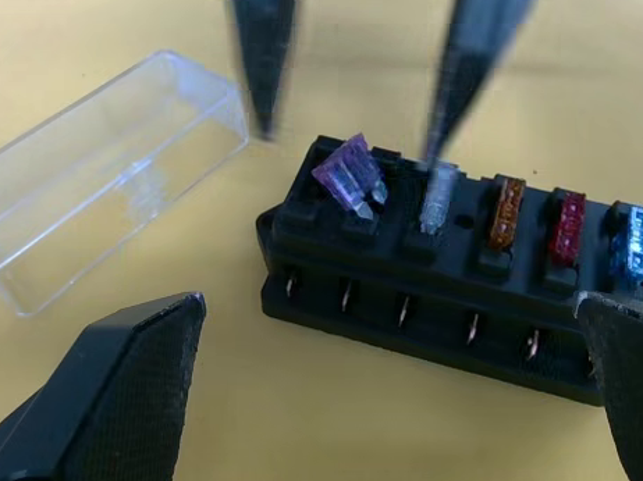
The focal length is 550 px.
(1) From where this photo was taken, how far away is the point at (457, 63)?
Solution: About 5.0 in.
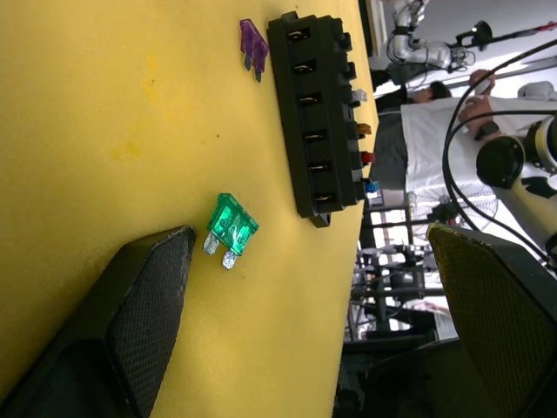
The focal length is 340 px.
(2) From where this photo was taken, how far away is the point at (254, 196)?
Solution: About 5.4 in.
